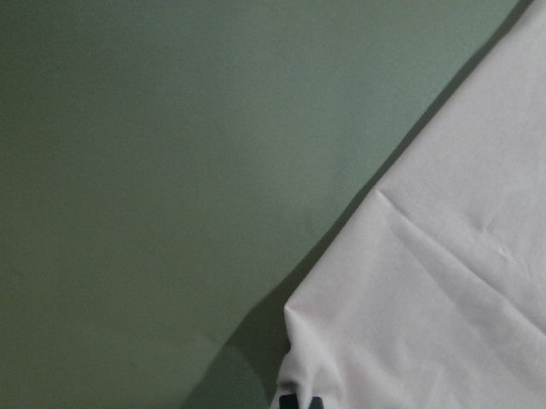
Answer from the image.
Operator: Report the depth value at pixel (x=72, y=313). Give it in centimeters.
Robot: 17.3cm
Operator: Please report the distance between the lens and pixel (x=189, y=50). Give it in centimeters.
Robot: 18.8cm
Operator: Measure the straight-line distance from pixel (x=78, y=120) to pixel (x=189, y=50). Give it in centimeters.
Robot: 6.1cm
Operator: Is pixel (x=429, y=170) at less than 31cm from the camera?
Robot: Yes
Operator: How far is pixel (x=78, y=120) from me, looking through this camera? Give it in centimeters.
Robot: 17.9cm
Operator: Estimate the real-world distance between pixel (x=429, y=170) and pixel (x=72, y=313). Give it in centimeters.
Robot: 18.0cm
